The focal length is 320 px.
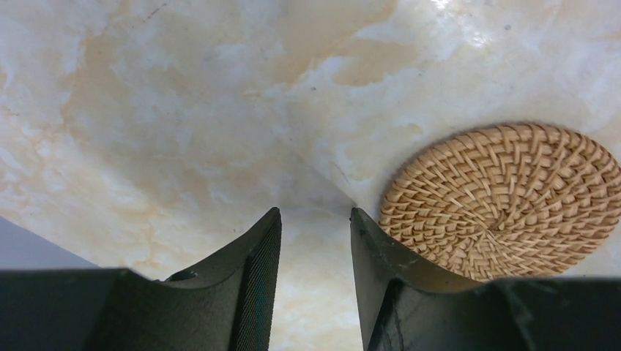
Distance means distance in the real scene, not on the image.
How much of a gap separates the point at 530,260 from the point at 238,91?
0.491 feet

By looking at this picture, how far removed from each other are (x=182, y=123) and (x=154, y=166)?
31mm

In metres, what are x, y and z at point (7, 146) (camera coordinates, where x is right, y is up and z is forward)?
(-0.148, 0.014, 0.150)

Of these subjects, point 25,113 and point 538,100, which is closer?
point 538,100

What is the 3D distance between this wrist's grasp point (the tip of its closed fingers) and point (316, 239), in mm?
21

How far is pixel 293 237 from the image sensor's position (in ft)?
0.544

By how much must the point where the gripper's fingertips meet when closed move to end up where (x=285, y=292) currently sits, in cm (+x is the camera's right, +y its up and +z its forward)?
(-1.9, -5.4, 4.8)

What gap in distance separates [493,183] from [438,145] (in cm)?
2.7

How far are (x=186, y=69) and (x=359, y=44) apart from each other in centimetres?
6.4

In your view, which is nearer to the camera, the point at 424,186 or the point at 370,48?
the point at 370,48

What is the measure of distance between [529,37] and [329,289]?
0.512ft

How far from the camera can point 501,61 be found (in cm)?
10.3

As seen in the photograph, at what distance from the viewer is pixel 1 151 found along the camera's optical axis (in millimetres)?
153

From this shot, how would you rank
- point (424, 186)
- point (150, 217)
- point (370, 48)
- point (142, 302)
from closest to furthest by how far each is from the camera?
1. point (142, 302)
2. point (370, 48)
3. point (424, 186)
4. point (150, 217)

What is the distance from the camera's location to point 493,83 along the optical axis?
0.107m

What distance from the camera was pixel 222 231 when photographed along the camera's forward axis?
16.9 cm

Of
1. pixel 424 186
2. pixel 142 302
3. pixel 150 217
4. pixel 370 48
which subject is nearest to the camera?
pixel 142 302

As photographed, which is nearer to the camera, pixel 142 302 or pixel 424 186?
pixel 142 302

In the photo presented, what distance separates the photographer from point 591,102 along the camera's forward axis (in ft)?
0.352

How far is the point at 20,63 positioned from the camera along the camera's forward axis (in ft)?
0.403

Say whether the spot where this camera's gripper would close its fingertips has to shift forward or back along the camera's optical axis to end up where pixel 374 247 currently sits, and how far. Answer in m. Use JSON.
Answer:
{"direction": "back", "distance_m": 0.054}

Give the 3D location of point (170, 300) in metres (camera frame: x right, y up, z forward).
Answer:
(-0.019, -0.017, 0.041)

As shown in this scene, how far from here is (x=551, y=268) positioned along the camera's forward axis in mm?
148

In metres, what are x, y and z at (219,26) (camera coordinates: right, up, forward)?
(-0.033, 0.050, 0.106)

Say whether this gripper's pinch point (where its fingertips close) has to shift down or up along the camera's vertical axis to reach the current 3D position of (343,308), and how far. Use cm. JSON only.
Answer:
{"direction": "down", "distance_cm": 6.6}

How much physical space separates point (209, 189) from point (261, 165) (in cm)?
3.1

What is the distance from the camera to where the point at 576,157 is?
115 mm
